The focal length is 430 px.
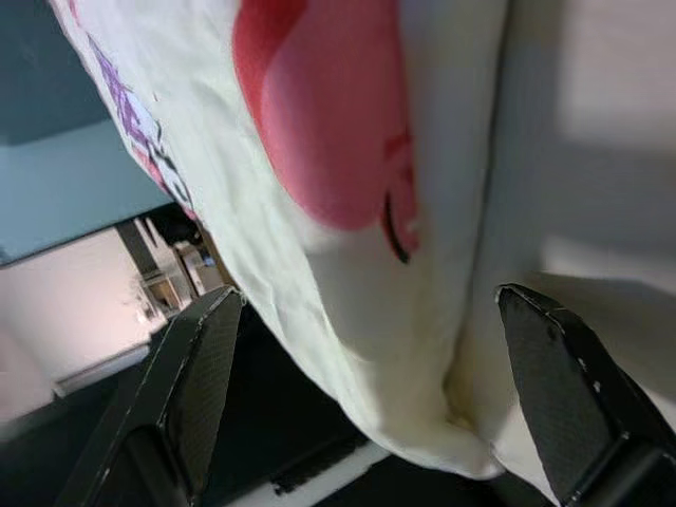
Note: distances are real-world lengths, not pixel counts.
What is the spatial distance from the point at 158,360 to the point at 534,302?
75 mm

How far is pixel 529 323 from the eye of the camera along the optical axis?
92 millimetres

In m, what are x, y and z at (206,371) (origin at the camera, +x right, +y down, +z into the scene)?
(-0.026, 0.023, 0.083)

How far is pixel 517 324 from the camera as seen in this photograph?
98mm

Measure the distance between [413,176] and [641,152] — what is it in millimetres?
41

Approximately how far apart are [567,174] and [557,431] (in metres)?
0.05

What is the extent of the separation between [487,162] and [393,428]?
0.302ft

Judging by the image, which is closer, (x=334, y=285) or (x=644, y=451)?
(x=644, y=451)

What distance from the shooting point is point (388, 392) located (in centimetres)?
12.9

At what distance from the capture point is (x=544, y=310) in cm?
8.7

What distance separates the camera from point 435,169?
8.9cm

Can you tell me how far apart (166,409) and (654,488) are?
0.08 meters

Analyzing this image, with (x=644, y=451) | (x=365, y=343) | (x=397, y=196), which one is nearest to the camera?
(x=644, y=451)

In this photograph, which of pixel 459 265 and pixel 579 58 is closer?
pixel 579 58

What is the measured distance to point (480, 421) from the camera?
0.16 metres

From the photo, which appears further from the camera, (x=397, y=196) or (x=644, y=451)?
(x=397, y=196)

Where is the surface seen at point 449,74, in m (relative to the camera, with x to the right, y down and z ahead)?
(0.020, -0.032, 0.077)

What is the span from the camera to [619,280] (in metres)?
0.09

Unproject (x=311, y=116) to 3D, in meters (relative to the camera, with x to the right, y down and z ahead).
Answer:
(-0.005, -0.022, 0.069)

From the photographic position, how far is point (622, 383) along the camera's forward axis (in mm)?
72

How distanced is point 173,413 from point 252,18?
62mm

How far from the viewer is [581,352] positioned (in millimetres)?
76

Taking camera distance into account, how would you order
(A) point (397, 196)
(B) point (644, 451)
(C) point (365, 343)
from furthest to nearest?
(C) point (365, 343)
(A) point (397, 196)
(B) point (644, 451)
